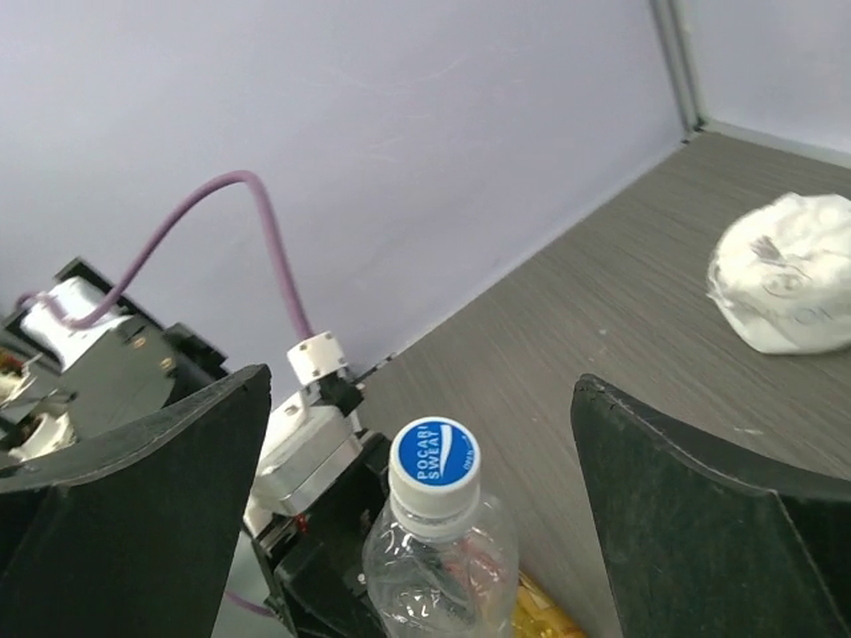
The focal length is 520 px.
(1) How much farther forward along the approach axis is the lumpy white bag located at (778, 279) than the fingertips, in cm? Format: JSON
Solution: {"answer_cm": 24.0}
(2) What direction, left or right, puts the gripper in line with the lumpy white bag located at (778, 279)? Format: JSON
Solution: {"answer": "right"}
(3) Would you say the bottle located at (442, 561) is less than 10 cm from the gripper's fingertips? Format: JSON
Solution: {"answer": true}
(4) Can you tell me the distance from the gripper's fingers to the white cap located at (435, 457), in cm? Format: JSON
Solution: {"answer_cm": 3.2}
